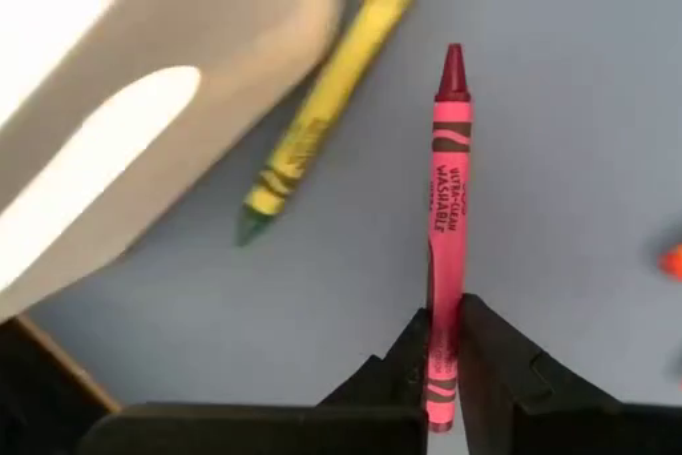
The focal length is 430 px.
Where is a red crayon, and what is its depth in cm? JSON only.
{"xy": [447, 200], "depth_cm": 9.2}
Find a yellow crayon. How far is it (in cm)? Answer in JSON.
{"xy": [302, 133], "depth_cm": 11.2}
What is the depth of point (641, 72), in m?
0.11
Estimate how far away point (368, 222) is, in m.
0.12
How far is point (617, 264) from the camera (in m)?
0.12
